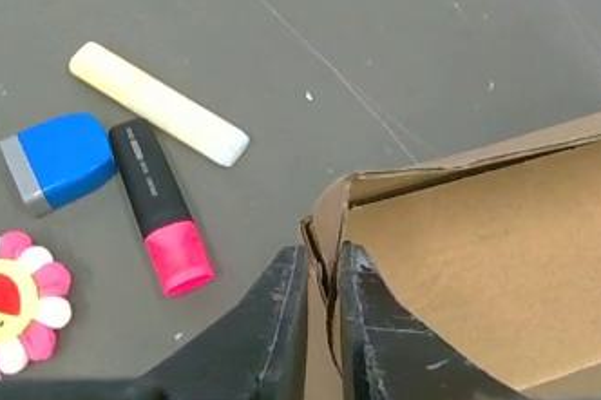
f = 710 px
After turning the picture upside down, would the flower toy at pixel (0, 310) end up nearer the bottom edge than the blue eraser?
no
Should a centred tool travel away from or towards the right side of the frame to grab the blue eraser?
away from
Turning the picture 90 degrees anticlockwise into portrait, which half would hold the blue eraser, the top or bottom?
bottom
